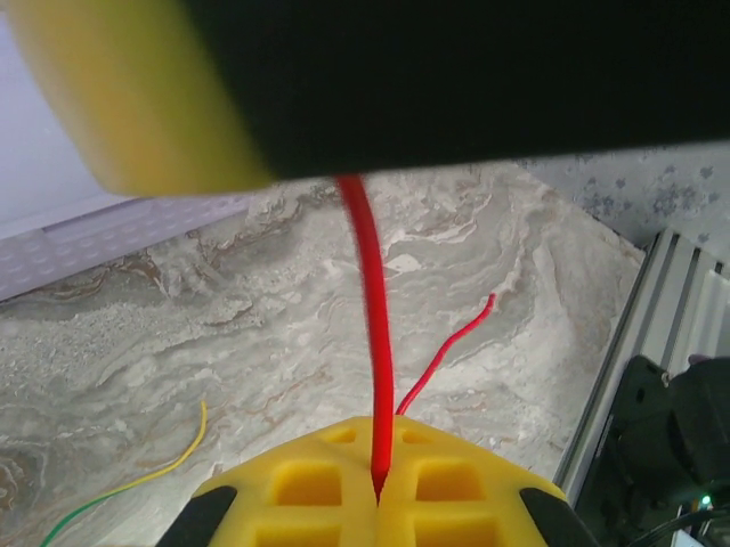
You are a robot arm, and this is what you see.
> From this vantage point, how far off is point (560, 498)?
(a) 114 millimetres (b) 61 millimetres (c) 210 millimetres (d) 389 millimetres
b
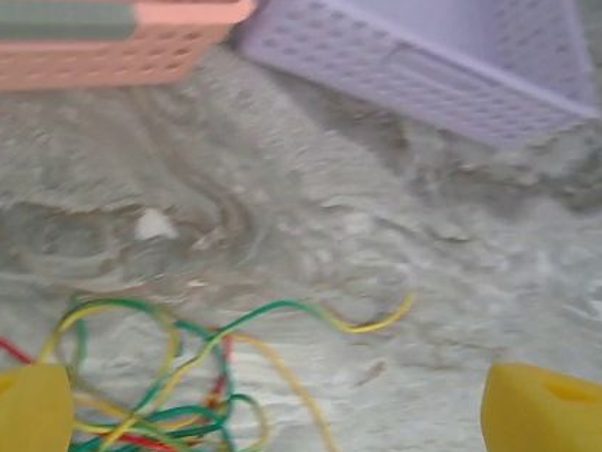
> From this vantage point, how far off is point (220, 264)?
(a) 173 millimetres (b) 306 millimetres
b
